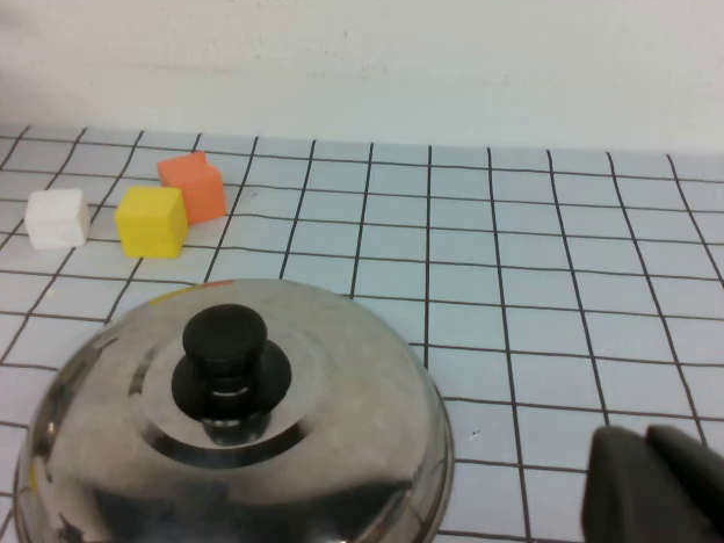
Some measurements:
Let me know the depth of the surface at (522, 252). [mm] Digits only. 503
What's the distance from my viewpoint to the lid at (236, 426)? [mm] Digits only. 312
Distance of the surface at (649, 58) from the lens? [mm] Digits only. 553
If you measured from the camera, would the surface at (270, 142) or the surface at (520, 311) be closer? surface at (520, 311)
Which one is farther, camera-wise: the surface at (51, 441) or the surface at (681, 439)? surface at (51, 441)
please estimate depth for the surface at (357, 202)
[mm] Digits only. 541
